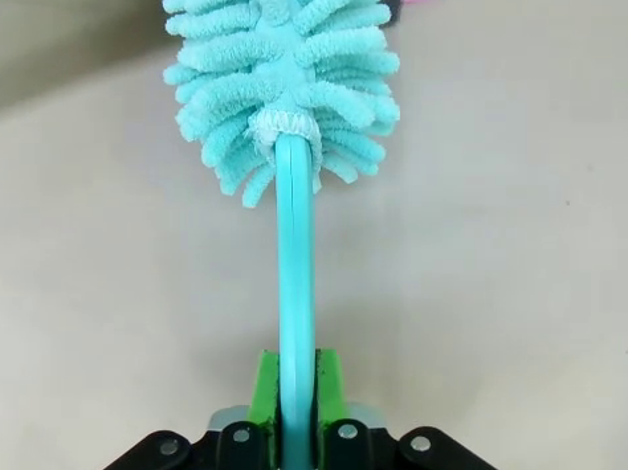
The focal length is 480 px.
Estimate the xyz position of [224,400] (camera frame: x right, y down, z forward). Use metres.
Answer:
(-0.050, 0.095, 0.260)

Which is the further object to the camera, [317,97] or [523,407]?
[523,407]

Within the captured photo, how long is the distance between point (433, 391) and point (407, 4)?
0.220 meters

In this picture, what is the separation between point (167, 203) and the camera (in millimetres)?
261

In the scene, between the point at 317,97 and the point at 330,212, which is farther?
the point at 330,212

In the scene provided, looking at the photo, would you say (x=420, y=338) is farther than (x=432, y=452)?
Yes

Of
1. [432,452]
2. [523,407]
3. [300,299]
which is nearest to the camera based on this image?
[432,452]

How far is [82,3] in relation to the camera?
0.264 m

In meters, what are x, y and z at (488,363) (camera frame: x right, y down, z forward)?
(0.099, 0.072, 0.252)

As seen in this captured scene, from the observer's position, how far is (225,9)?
12.3cm

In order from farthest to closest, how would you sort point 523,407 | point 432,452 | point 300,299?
point 523,407 > point 300,299 > point 432,452

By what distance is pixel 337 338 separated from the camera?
0.841ft

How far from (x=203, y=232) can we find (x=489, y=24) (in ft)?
0.676

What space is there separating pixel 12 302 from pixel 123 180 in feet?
0.378

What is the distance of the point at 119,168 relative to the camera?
0.262m

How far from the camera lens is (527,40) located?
249 mm

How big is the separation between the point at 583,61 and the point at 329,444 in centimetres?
26.7

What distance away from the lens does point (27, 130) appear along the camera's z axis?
26.5 centimetres

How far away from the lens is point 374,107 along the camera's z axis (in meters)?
0.133

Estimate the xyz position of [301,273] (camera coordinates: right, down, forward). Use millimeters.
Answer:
(-3, 10, 124)

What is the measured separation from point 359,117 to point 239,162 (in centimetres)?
3.9

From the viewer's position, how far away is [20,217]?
0.872 ft

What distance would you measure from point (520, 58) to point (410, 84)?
7.1cm
